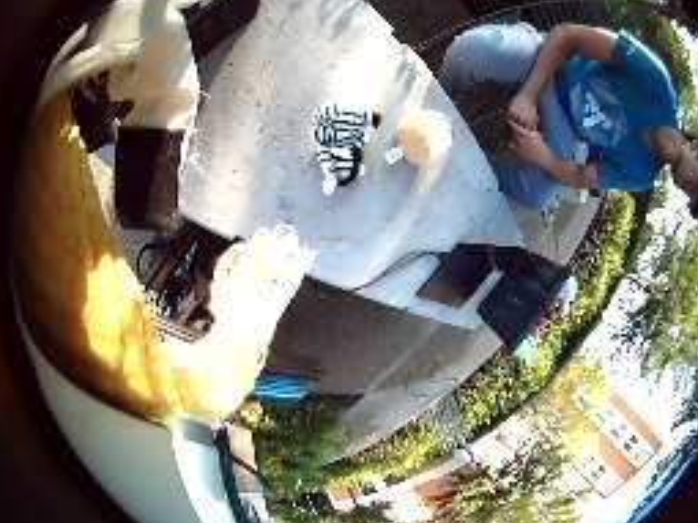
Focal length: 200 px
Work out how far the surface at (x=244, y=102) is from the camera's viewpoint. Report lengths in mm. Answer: 296 mm
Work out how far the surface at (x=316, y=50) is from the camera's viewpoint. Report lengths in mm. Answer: 269 mm
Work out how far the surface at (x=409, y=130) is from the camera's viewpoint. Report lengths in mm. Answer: 354 mm
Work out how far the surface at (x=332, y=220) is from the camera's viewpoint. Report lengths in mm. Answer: 489 mm
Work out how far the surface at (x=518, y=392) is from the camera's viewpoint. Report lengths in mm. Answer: 2815 mm
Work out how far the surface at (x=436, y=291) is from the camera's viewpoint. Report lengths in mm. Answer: 747 mm
